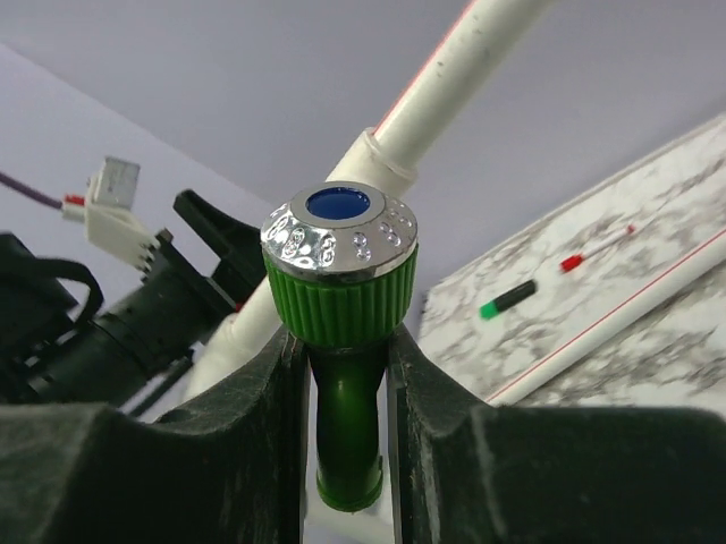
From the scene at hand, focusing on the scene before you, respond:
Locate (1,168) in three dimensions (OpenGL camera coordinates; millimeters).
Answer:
(-564, 165, -678)

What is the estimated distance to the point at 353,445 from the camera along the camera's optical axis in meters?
0.119

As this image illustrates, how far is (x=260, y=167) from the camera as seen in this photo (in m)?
0.836

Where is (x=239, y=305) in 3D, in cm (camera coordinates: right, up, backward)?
(-8.7, -2.1, -30.4)

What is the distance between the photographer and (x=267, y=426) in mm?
77

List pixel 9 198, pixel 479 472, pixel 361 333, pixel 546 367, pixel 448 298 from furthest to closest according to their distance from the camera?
1. pixel 448 298
2. pixel 9 198
3. pixel 546 367
4. pixel 361 333
5. pixel 479 472

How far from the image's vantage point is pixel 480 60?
164 mm

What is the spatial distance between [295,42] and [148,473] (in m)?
0.682

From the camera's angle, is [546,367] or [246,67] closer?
[546,367]

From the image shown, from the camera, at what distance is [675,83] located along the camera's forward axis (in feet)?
1.784

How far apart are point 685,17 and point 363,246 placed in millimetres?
602

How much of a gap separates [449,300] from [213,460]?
33.14 inches

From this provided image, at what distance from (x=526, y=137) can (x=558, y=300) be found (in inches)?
9.67

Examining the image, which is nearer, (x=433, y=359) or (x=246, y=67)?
(x=246, y=67)

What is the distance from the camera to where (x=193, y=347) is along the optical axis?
1.037ft

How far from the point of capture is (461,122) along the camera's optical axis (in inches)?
26.40

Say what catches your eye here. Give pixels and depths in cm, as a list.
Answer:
- silver-ringed knob [340, 232]: 9.8 cm

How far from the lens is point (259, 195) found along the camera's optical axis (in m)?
0.896
